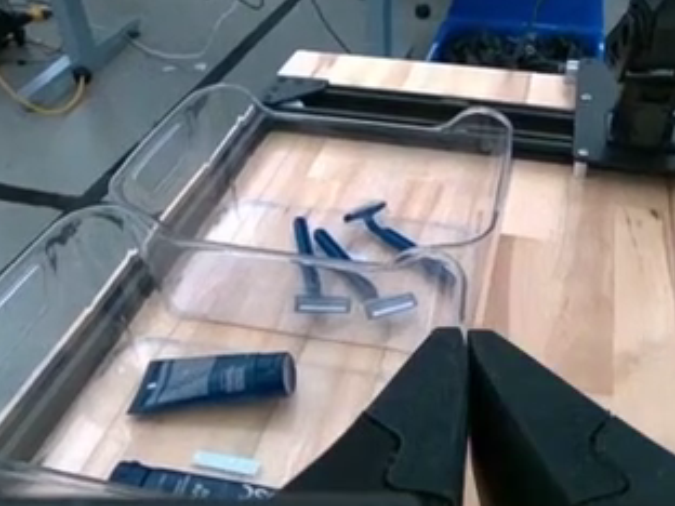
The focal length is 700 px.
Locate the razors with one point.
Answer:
(351, 264)

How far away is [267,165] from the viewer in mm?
671

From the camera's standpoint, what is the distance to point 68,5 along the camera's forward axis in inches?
102.66

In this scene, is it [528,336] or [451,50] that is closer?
[528,336]

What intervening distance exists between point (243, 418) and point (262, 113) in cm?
35.5

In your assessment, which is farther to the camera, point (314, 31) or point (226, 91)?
point (314, 31)

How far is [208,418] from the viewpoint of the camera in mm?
450

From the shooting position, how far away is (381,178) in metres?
0.644

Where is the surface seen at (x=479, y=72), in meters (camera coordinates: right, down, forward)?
(0.163, -0.207, 0.786)

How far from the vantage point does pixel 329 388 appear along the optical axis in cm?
46.1

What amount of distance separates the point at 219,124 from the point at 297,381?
0.261 metres

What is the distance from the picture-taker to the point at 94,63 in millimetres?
2761

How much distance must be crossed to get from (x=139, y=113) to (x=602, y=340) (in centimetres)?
226.3

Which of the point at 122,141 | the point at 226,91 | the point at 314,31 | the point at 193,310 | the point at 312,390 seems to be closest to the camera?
the point at 312,390

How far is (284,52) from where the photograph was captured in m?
2.803

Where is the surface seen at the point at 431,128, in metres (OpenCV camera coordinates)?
(0.091, -0.119, 0.665)

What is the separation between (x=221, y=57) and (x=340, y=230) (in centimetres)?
237.1

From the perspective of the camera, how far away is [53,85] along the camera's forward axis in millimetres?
2677
